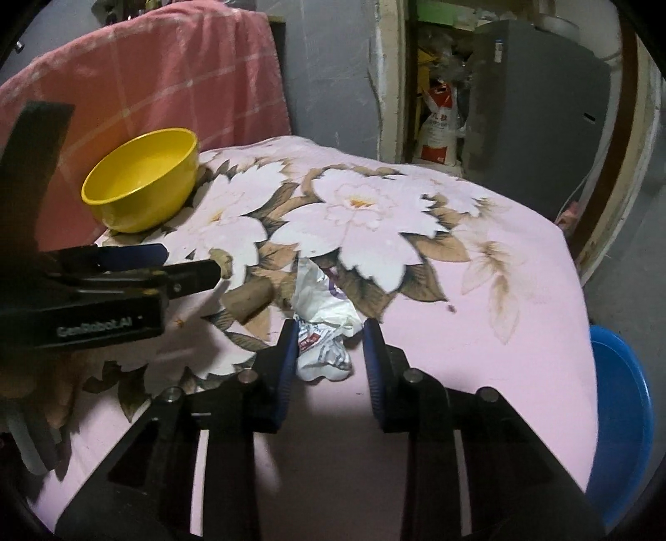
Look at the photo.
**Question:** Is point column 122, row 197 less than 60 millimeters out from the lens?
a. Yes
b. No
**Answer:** b

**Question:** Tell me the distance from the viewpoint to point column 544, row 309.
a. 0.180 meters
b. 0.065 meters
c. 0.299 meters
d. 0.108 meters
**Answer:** d

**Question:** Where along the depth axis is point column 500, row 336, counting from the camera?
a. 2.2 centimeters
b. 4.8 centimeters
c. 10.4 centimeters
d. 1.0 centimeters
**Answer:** c

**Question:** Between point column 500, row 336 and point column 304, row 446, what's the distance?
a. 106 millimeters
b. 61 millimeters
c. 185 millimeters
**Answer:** a

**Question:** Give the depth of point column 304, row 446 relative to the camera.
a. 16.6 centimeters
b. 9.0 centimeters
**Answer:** b

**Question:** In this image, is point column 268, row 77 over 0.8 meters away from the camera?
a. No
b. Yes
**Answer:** a

